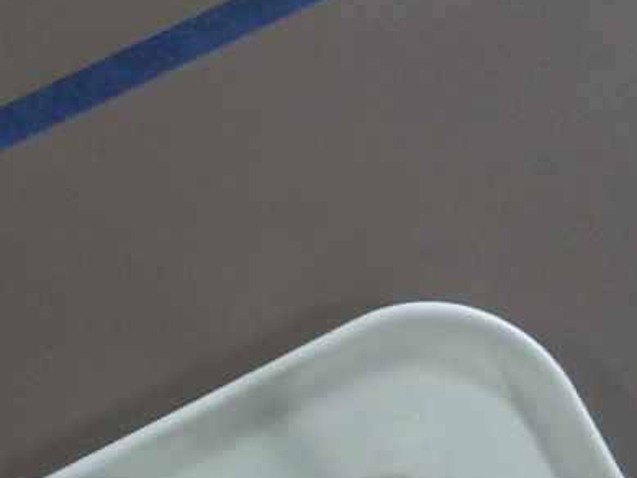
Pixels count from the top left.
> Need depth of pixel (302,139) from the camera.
about 18.2 centimetres
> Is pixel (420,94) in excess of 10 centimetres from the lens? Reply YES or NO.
YES
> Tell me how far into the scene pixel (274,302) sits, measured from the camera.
about 17.4 centimetres
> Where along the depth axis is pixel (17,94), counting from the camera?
about 18.4 centimetres
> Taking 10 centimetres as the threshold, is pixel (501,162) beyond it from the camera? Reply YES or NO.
YES
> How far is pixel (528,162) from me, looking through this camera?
about 18.1 centimetres
